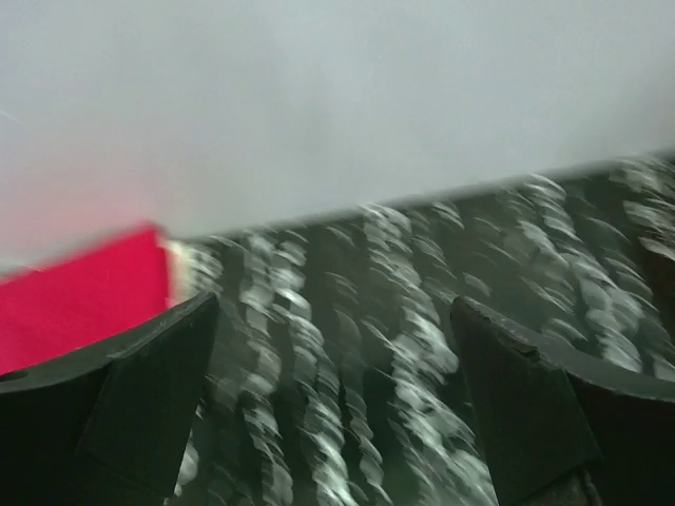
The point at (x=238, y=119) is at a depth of 0.392 metres.
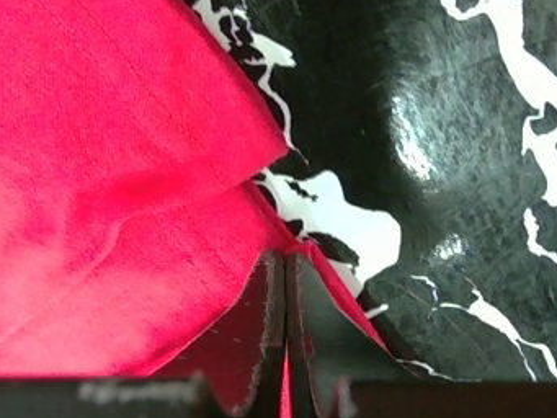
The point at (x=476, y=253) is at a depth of 0.153 metres.
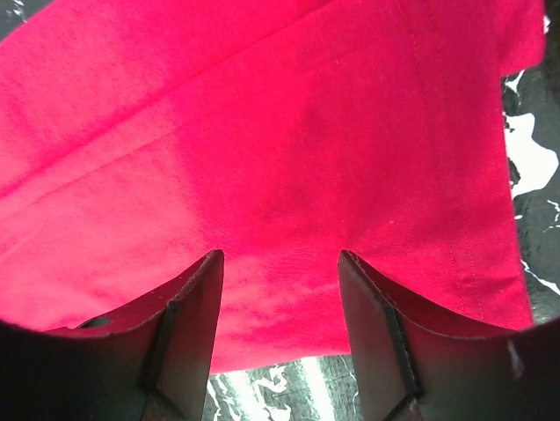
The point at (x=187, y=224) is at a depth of 0.171 metres.
